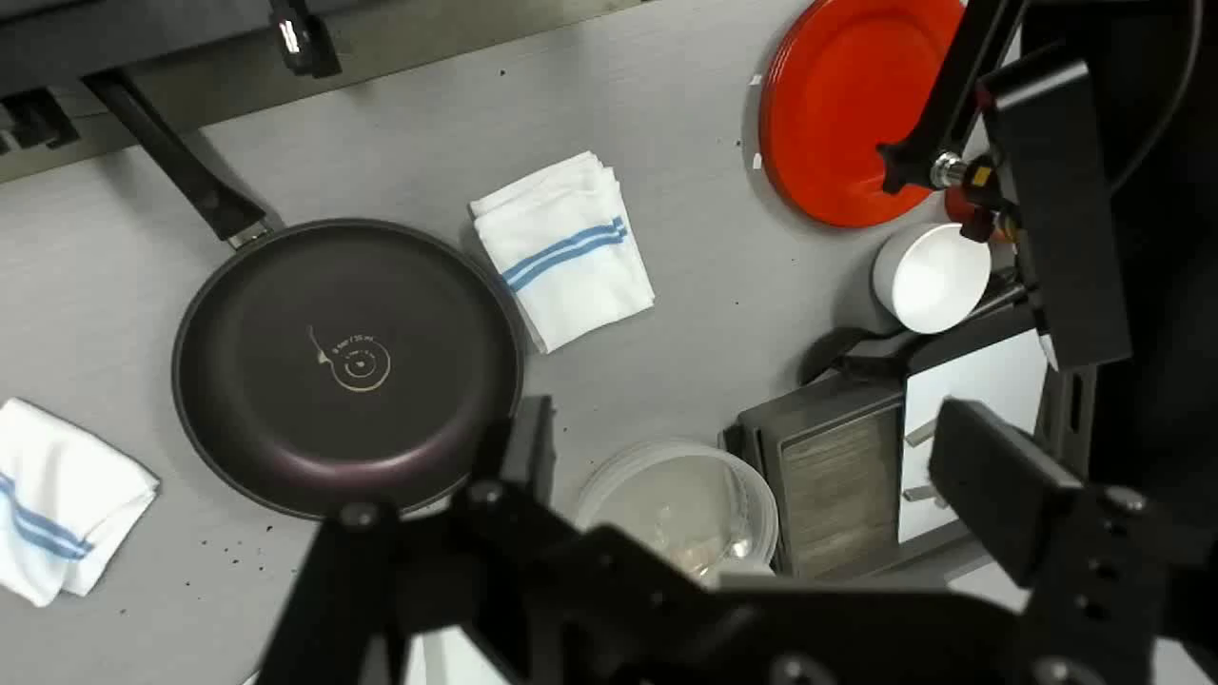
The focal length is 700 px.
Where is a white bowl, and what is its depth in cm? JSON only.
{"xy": [933, 276], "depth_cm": 79.9}
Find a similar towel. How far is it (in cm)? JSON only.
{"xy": [565, 253], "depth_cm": 69.5}
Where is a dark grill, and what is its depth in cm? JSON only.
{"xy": [836, 476], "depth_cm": 84.9}
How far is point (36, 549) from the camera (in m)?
0.632
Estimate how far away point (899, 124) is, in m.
0.758
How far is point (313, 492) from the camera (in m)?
0.695
